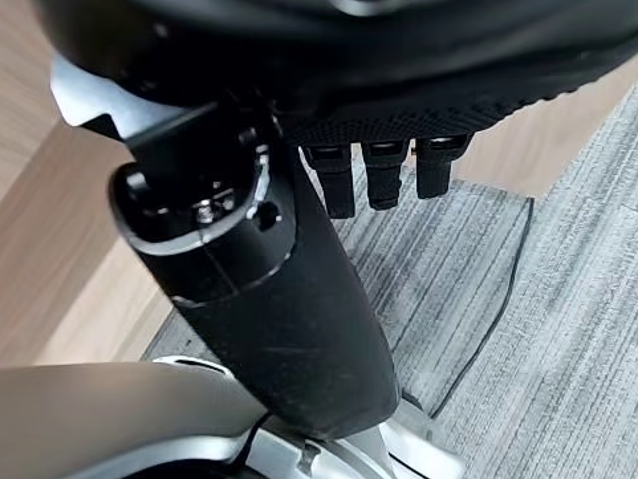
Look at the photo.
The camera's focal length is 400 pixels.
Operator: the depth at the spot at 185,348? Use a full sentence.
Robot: The camera's distance to the spot at 185,348 comes out to 50.5 centimetres.
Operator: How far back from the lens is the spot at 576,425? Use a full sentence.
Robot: From the lens, the spot at 576,425 is about 44.9 centimetres away.
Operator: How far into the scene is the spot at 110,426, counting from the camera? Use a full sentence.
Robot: The distance between the lens and the spot at 110,426 is 8.8 centimetres.
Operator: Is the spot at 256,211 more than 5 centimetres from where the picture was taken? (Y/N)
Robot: Y
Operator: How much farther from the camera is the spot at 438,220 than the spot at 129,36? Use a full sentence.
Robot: The spot at 438,220 is more remote from the camera than the spot at 129,36 by 48.9 centimetres.
